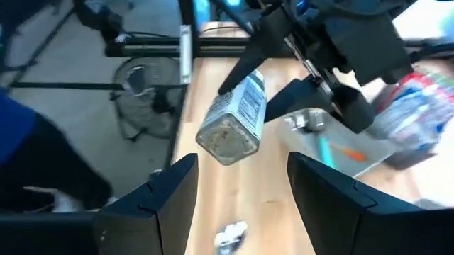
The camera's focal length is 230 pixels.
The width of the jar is 0.053m.
